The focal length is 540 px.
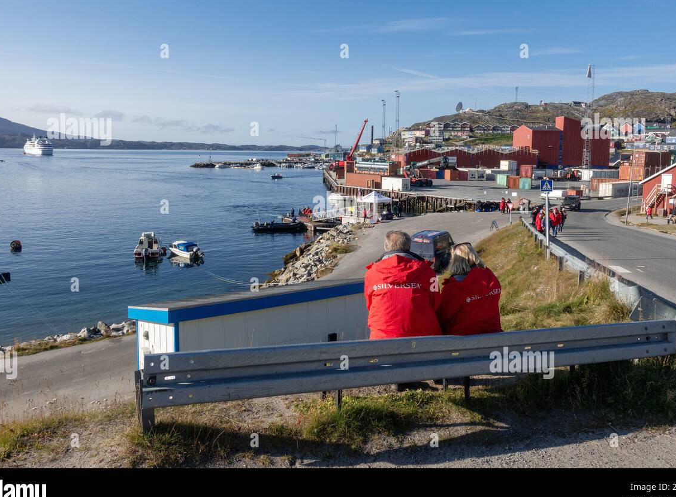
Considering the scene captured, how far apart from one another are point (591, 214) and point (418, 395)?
35649mm

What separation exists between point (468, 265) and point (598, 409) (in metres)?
1.56

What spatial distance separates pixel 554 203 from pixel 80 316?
106ft

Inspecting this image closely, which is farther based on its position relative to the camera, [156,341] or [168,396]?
[156,341]

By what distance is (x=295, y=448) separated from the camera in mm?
3818

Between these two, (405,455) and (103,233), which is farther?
(103,233)

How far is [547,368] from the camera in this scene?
437 centimetres

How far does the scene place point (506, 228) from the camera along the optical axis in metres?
30.0

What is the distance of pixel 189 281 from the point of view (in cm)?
3454

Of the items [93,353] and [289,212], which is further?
[289,212]

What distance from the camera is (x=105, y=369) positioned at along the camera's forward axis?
15.4m

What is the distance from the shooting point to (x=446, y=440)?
3967 millimetres

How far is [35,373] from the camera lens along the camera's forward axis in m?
15.3

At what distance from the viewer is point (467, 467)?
3568mm

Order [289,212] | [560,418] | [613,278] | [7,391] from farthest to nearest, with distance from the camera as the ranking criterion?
1. [289,212]
2. [7,391]
3. [613,278]
4. [560,418]

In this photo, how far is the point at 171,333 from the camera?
8273mm

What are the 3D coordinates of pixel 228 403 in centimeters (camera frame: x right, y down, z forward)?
(-94, 134, 471)

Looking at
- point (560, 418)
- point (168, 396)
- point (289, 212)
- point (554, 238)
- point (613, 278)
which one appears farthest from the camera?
point (289, 212)

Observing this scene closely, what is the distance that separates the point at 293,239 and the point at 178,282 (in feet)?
59.4

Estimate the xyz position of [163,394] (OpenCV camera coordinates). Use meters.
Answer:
(-1.16, 0.97, 3.62)

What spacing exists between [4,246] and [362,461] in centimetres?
4833

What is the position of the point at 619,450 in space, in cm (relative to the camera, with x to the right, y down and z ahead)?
(198, 142, 380)

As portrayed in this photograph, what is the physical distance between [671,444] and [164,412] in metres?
3.78
